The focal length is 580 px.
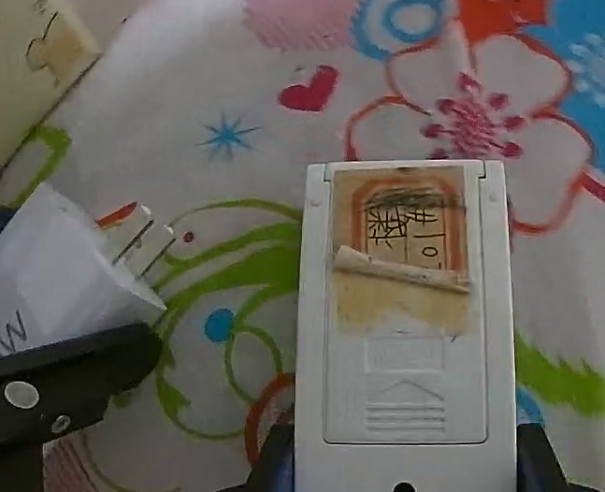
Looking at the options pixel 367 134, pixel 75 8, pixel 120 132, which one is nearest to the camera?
pixel 367 134

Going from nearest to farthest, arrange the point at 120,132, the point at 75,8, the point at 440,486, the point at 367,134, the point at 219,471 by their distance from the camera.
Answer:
the point at 440,486, the point at 219,471, the point at 367,134, the point at 120,132, the point at 75,8

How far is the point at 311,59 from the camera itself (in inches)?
7.02

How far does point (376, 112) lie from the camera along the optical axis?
166 millimetres

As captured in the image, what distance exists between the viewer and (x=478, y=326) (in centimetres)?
10.7

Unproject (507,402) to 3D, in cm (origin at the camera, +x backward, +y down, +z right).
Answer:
(-10.1, 3.0, 3.8)

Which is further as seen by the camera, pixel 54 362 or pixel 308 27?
pixel 308 27

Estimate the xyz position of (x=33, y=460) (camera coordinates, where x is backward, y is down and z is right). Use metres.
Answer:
(-0.096, 0.039, -0.053)

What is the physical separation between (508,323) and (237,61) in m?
0.127

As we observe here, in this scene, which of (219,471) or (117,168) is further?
(117,168)

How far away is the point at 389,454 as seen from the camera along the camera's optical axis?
103 mm

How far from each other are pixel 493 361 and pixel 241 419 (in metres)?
0.071

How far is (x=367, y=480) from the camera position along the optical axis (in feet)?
0.336

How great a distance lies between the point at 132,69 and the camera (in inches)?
7.77

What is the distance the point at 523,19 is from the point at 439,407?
0.129 m

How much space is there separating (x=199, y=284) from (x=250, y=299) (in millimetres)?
16

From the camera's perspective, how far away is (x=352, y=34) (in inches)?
7.01

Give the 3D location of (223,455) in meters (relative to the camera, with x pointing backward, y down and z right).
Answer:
(-0.143, 0.054, -0.022)

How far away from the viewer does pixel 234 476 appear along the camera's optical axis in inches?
5.54

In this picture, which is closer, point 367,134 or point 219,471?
point 219,471

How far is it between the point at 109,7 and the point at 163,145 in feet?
0.270

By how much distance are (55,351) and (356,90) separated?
112 mm

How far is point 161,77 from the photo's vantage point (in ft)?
0.630
